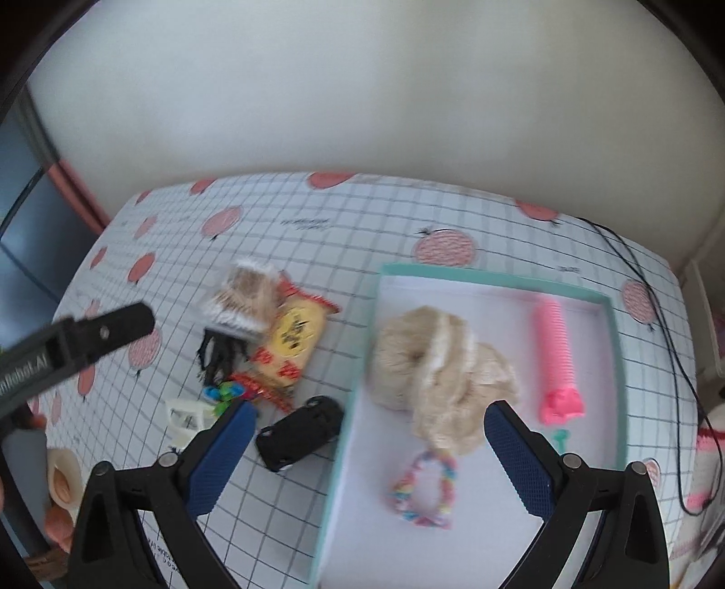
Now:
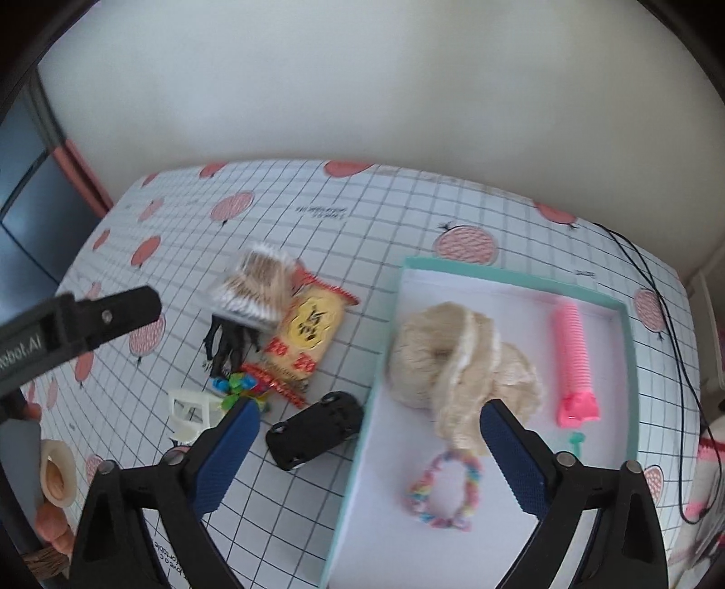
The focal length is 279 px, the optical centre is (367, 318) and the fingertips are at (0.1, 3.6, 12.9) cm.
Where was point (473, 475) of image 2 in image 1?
[449, 474]
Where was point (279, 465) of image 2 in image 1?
[268, 467]
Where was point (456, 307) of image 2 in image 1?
[432, 310]
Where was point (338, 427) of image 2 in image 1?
[322, 429]
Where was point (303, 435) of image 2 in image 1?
[290, 438]
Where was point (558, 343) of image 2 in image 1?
[539, 341]
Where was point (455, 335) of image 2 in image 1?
[428, 337]
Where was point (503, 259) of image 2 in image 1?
[484, 260]
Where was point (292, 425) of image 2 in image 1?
[279, 429]
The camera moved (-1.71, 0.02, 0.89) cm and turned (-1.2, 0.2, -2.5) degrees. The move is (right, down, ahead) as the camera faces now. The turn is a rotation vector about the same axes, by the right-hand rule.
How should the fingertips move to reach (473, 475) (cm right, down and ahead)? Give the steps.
In image 1: (449, 474)
Lens distortion: too large to triangulate
Depth by eye ≈ 12.9 cm
Right of the camera ≈ 5.9 cm
Down from the camera ≈ 8.7 cm
From the fingertips = (right, down, depth) - fingertips = (5.9, 8.7, 12.9) - (0.1, 3.6, 12.9) = (5.8, 5.1, 0.0) cm
Between the fingers? no
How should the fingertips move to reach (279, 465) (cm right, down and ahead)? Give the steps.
In image 1: (268, 467)
Lens distortion: too large to triangulate
Depth by eye ≈ 16.8 cm
Right of the camera ≈ -6.2 cm
Down from the camera ≈ 10.2 cm
From the fingertips = (right, down, depth) - fingertips = (-6.2, 10.2, 16.8) - (0.1, 3.6, 12.9) = (-6.3, 6.6, 3.9) cm
Between the fingers? no
